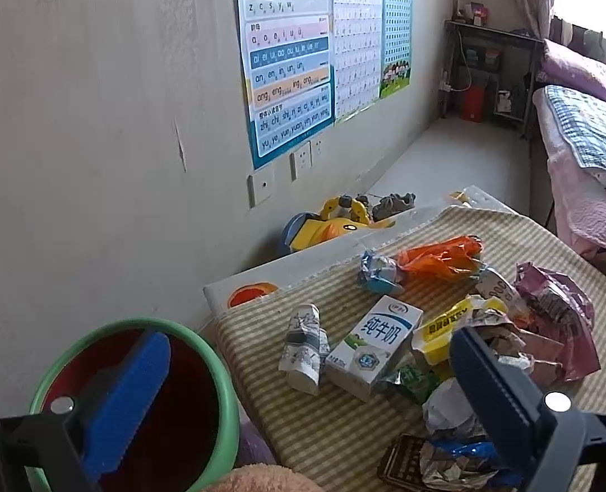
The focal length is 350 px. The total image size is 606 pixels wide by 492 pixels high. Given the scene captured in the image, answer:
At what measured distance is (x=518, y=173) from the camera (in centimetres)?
163.2

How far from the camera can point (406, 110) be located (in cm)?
167.2

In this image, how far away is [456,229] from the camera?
519 mm

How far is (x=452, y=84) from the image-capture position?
2.202 meters

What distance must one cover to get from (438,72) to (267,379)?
7.621ft

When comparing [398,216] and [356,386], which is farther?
[398,216]

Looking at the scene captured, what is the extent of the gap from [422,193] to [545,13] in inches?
72.89

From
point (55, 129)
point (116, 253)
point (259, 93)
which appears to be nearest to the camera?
point (55, 129)

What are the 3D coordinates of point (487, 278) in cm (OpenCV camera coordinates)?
(22.6, 4.1, 37.9)

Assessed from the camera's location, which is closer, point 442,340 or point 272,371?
point 442,340

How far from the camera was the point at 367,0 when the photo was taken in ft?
3.187

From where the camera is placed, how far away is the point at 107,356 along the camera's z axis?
0.369 metres

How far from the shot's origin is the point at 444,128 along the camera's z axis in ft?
7.002

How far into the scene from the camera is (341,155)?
1186mm

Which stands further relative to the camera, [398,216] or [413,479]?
[398,216]

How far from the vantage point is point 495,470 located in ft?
0.674

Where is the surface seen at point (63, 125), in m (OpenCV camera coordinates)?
(-0.356, -0.174, 0.398)

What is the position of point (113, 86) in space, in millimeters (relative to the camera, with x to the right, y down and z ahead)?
(-301, -248, 444)

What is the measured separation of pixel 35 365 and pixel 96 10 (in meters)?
0.598

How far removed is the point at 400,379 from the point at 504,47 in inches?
107.64

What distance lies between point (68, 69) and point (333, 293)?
0.497 m

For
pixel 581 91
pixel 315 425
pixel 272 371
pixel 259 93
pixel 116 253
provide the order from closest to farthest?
pixel 315 425, pixel 272 371, pixel 116 253, pixel 259 93, pixel 581 91

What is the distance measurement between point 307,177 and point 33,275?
805 mm
